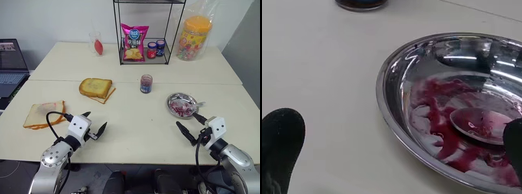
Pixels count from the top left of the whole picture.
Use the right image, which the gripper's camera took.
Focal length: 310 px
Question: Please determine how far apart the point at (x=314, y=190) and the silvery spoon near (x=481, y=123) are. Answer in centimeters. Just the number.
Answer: 10.6

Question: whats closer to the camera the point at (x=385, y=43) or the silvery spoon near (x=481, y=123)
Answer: silvery spoon near (x=481, y=123)

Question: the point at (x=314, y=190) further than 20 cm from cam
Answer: no

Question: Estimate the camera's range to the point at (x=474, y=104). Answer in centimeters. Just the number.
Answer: 20.3

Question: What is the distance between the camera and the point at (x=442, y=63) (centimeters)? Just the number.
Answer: 23.1

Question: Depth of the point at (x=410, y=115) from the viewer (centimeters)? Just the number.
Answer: 18.8

